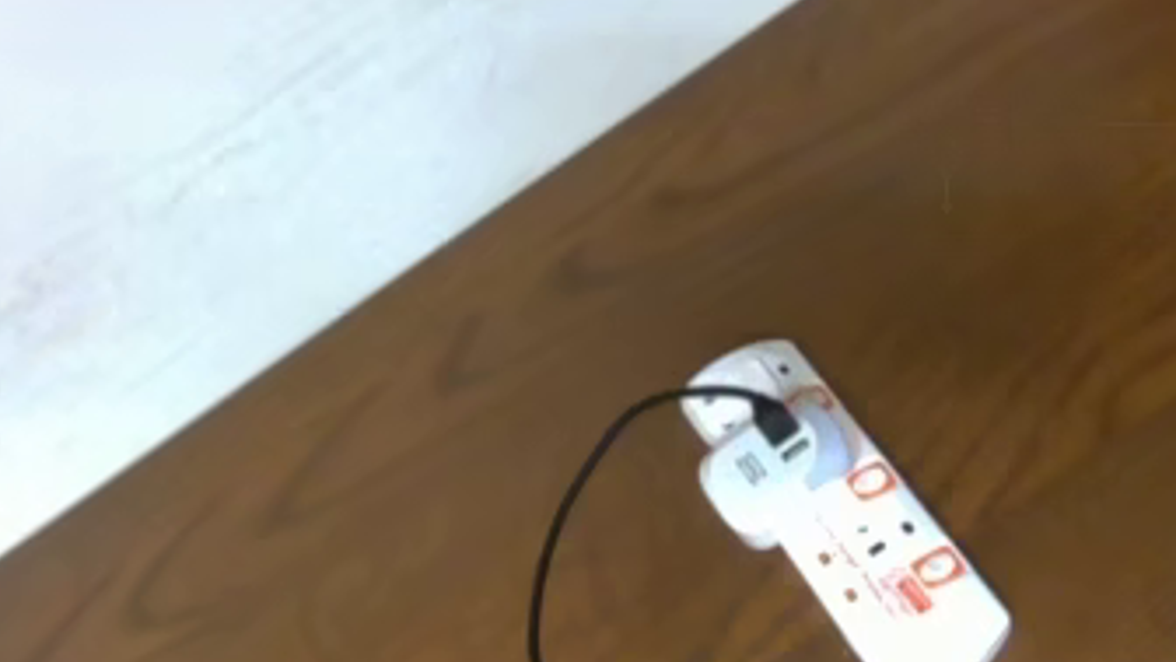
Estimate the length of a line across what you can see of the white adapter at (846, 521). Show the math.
True span ~ 6.5 cm
Opposite edges: (796, 562), (902, 476)
Span in the image = sqrt((902 - 796)**2 + (562 - 476)**2) = 136 px
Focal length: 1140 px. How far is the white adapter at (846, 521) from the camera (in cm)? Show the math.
Depth = focal length * true span / span in the image = 1140 * 6.5 / 136 = 54.5 cm
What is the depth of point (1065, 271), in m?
0.583
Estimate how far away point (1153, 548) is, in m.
0.515
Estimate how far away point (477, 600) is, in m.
0.620
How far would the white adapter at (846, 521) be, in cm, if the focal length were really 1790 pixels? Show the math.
Depth = focal length * true span / span in the image = 1790 * 6.5 / 136 = 85.6 cm
